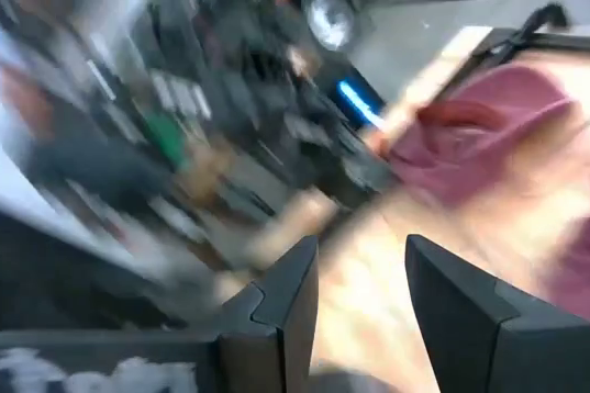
[request] How long does the hat seen at (444, 145) measure from end to end? (in centimetres)
[reply] 22.6 cm
[request] Work out how far the hat seen at (444, 145) is from the camera's viewpoint. (in centimetres)
[reply] 52.0 cm
